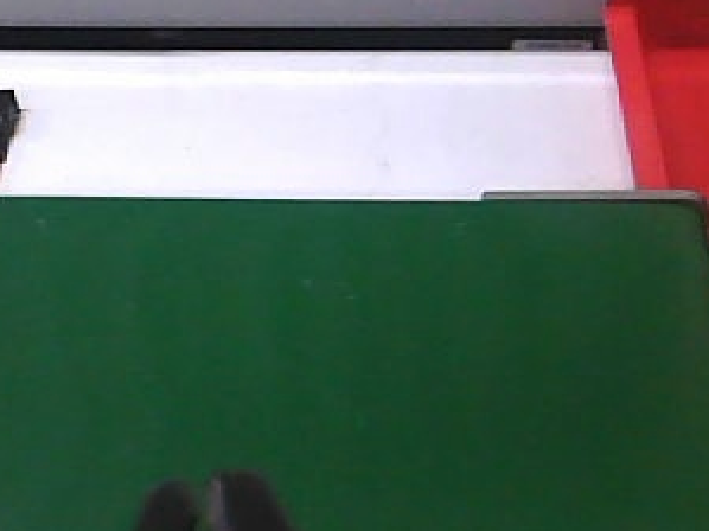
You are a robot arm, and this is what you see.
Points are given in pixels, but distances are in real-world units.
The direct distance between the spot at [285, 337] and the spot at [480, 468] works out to 7.8 centimeters.
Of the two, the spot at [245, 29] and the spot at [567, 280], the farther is the spot at [245, 29].
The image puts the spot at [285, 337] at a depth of 39.6 centimeters.
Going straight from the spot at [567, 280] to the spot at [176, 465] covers 14.8 centimeters.
